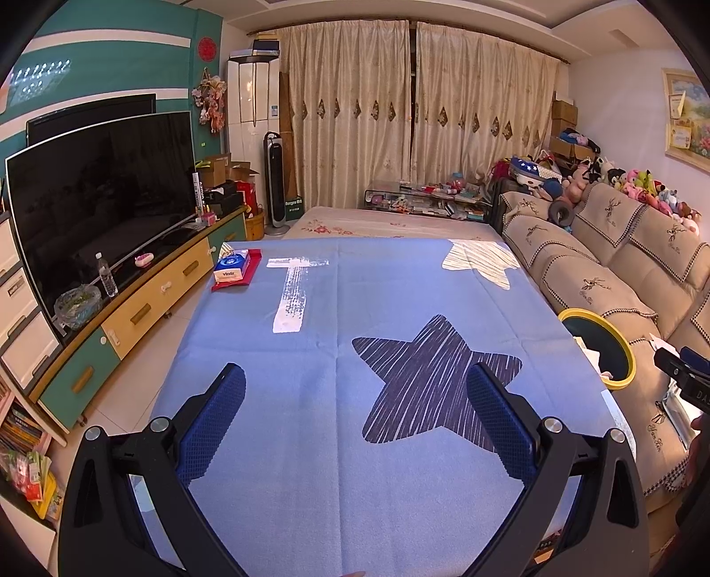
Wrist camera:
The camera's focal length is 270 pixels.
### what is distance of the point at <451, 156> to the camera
256cm.

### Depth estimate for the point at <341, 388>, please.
29cm, roughly.

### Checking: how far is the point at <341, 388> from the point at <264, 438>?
Straight line: 10cm.

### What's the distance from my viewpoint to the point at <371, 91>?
Estimated at 222cm.

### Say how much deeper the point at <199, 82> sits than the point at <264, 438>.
Roughly 133cm.

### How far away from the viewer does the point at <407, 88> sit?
I'd estimate 217cm.

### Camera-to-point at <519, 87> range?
Approximately 183cm.

